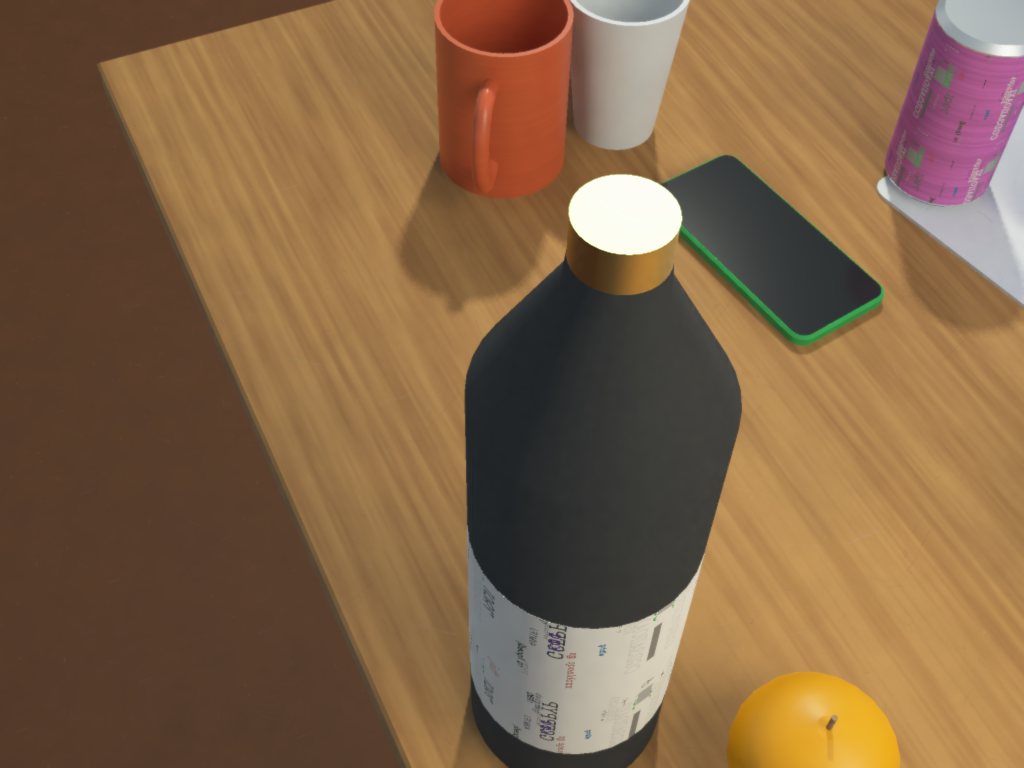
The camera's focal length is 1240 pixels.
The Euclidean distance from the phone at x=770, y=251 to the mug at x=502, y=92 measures 18.6 centimetres.
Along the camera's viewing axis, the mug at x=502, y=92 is 71.2 centimetres out.
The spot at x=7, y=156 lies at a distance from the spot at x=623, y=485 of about 206.1 centimetres.
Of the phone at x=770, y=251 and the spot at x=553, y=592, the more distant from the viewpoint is the phone at x=770, y=251.
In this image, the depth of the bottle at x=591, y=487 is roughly 36.3 centimetres.
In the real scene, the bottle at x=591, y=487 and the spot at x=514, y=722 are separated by 18.6 centimetres, point to point.
